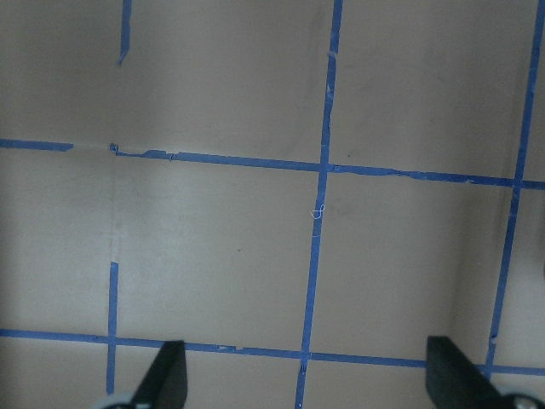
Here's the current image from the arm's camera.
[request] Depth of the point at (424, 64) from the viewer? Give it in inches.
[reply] 18.3in
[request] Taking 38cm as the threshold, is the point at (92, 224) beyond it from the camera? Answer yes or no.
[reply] yes
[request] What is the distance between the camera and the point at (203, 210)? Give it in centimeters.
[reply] 48.3cm
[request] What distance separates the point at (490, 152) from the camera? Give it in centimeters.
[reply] 47.6cm
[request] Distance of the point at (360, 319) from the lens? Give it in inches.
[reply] 19.7in
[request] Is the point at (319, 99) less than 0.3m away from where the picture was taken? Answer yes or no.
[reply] no
